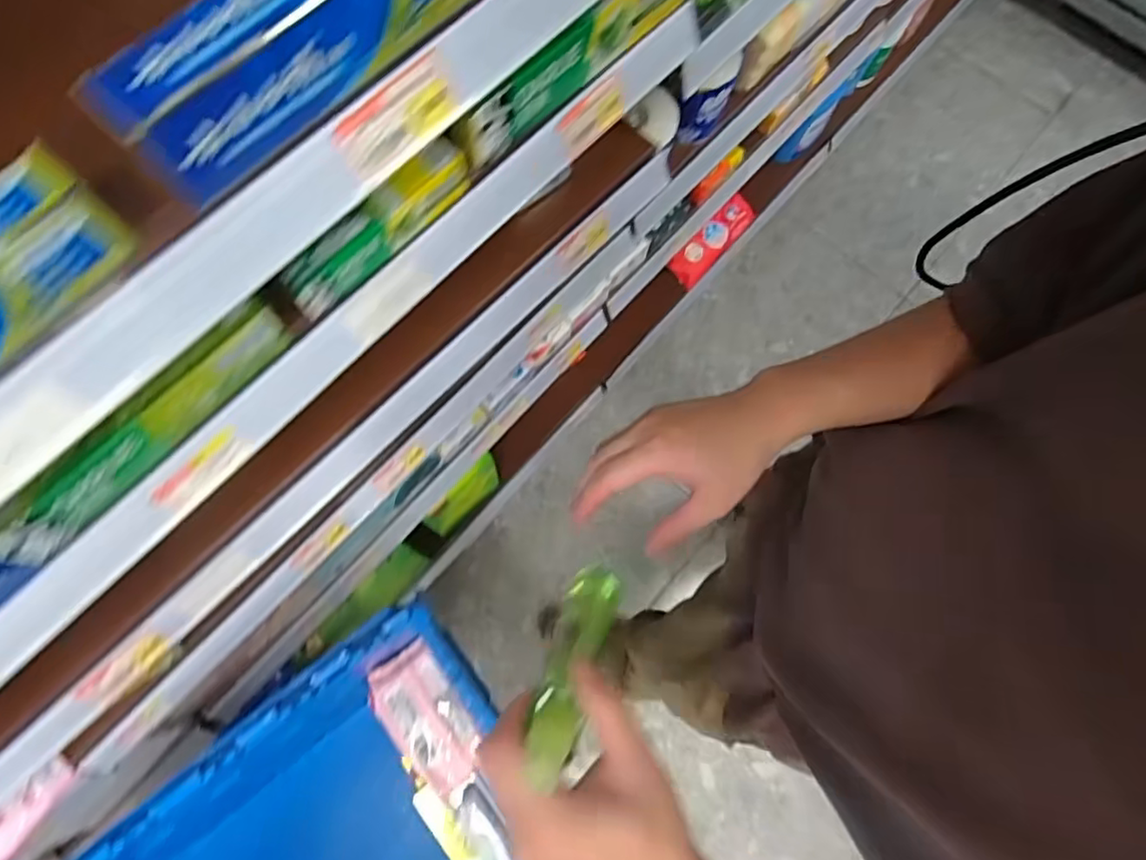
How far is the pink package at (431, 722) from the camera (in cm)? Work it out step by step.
Edge pixels: (381, 661), (462, 796)
True size ≈ 18.9 cm
Size in pixels = √((462 - 381)² + (796 - 661)²) = 157 px
Focal length ≈ 650 px
Distance = focal length · true size / size in pixels = 650 · 18.9 / 157 = 78.2 cm
